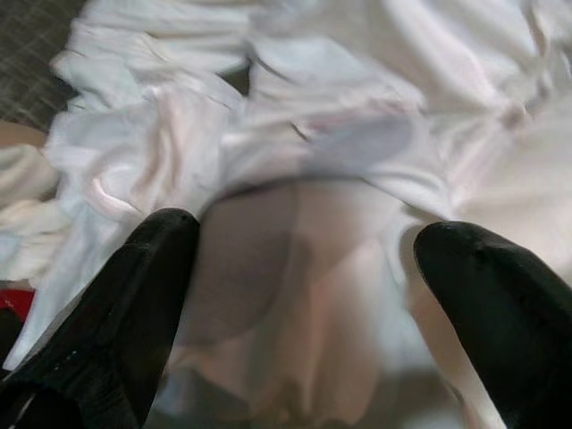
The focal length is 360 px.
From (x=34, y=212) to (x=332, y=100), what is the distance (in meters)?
0.19

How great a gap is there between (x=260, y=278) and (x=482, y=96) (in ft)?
0.45

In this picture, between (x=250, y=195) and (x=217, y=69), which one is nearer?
(x=250, y=195)

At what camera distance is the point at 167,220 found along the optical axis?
0.295 feet

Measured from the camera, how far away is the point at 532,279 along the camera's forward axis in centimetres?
6.7

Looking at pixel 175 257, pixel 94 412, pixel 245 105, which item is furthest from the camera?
pixel 245 105

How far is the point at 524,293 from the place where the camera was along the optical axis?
0.07 meters

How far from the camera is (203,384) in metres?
0.09

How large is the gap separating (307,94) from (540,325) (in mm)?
145

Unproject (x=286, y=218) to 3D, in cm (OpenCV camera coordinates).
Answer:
(0.0, 0.3, 10.2)

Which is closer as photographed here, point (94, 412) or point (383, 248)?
point (94, 412)

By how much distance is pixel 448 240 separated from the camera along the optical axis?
0.09 metres

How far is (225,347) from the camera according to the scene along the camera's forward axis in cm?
8.8

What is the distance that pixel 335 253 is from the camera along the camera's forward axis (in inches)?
3.80

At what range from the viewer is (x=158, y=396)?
8.1 centimetres

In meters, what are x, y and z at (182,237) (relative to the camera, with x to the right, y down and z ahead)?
(-0.026, 0.007, 0.090)

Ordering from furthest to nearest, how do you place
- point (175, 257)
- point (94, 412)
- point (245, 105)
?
point (245, 105), point (175, 257), point (94, 412)

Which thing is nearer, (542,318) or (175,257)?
(542,318)

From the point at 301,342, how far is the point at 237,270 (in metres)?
0.03

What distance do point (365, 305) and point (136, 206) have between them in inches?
4.97

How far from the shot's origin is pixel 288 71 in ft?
0.64

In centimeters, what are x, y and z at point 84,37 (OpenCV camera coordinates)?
(-14.9, -12.7, 26.7)
